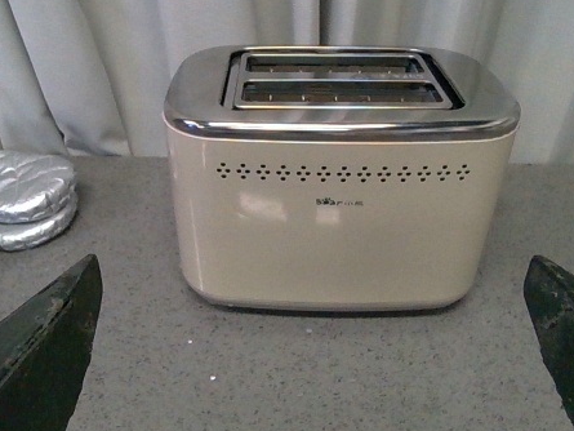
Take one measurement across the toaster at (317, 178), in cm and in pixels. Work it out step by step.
Real size ≈ 22.9 cm
Endpoints: (172, 176), (501, 182)
Size in the image = √((501 − 172)² + (182 − 176)²) = 329 px
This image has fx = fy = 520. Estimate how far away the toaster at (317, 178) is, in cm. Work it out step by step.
Depth = focal length × real size / size in the image = 520 × 22.9 / 329 = 36.2 cm
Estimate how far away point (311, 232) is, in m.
0.37
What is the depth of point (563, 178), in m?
0.59
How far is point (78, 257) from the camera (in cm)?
48.5
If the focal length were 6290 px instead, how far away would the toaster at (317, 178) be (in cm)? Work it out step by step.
Depth = focal length × real size / size in the image = 6290 × 22.9 / 329 = 437.8 cm
